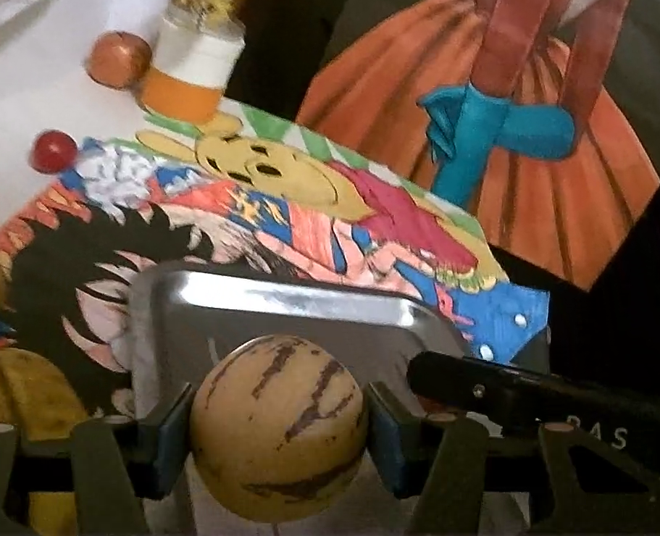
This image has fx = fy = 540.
(1) depth of point <522, 216>
Solution: roughly 85.2 cm
(2) In this photo, does point <48, 135> lie less than 72 cm from the point the shot was taken from? Write 1 for yes and 0 for no.
Solution: 1
(3) Is point <460, 494> at a shallower depth than point <208, 414>? Write 1 for yes and 0 for no.
Solution: 1
(4) For this image, is the camera closer to point <8, 501> or not, when compared with point <64, 417>? Write 1 for yes and 0 for no.
Solution: 1
(5) Point <130, 264> is how far from the camera?
Solution: roughly 29.1 cm
